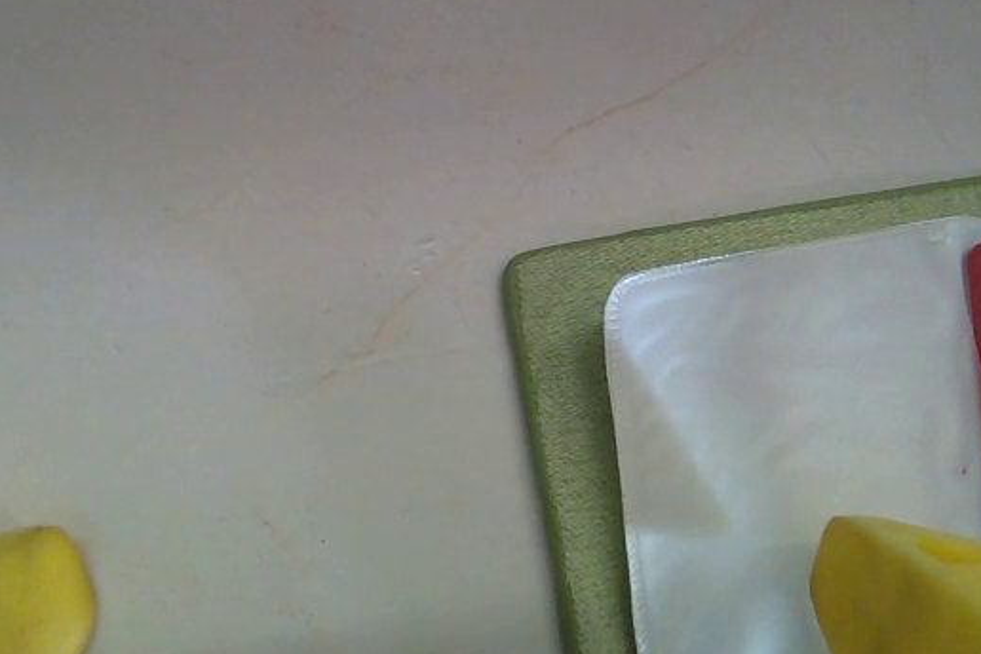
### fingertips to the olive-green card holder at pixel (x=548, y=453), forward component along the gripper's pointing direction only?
1.2 centimeters

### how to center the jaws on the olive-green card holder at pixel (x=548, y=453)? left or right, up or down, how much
right: 1.5 centimeters; up: 0.7 centimeters

